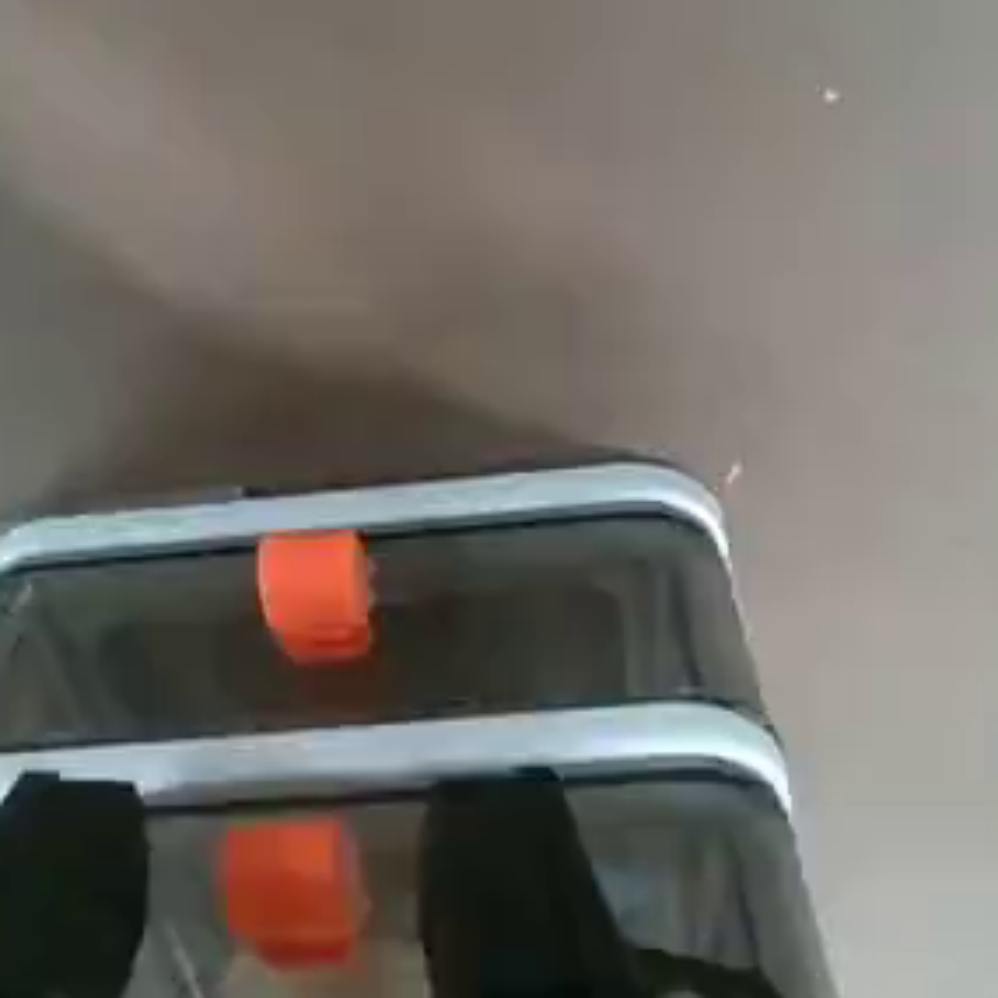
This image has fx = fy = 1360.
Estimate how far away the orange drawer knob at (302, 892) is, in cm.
16.5
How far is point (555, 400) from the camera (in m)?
0.216
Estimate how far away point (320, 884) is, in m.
0.161
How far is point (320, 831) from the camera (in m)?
0.162
